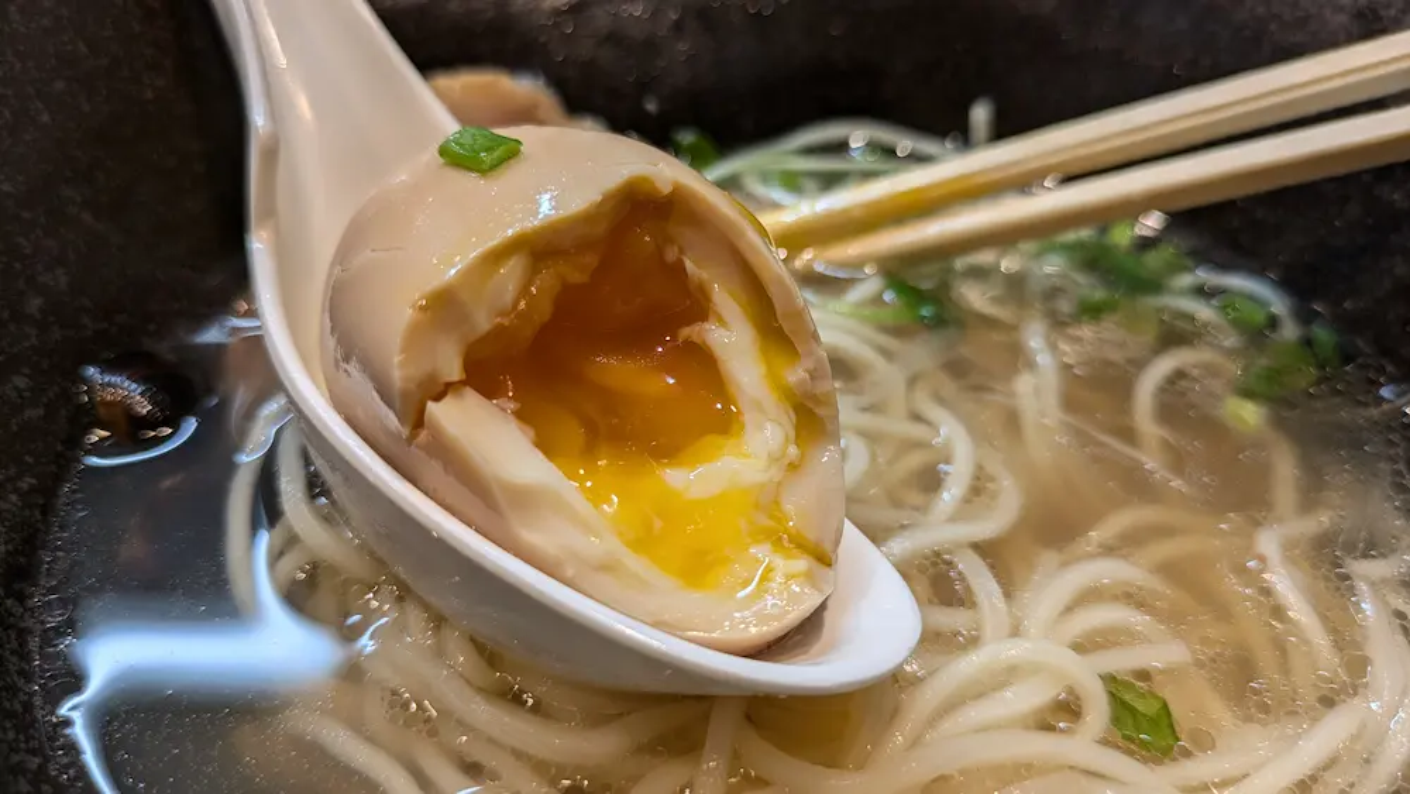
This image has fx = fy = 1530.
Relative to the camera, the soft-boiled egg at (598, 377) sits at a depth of 13 centimetres.
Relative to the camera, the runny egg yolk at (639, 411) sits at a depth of 13 centimetres.
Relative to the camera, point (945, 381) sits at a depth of 18 centimetres.
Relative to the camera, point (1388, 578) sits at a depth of 16 centimetres.
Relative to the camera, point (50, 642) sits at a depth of 15 centimetres.
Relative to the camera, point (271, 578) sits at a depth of 15 centimetres.
